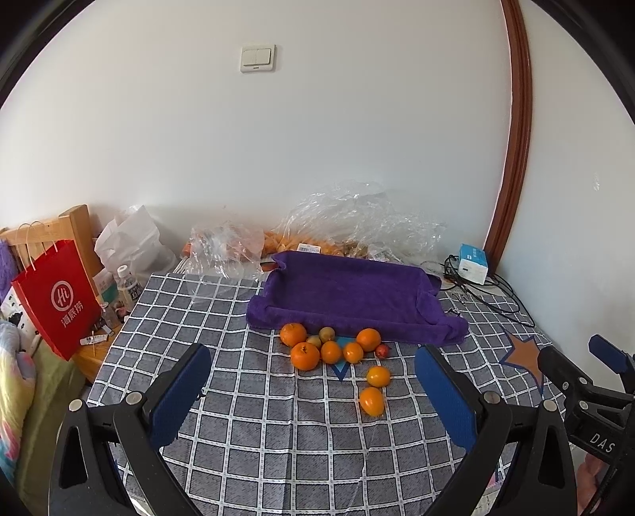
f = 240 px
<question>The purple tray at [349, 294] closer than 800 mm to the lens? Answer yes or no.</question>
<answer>yes</answer>
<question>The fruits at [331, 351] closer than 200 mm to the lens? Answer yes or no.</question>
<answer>no</answer>
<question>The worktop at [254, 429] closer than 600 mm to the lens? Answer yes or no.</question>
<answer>yes</answer>
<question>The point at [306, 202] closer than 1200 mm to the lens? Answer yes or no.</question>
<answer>yes</answer>
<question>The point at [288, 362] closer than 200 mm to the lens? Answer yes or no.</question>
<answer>no</answer>
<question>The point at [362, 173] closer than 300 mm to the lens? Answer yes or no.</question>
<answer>no</answer>
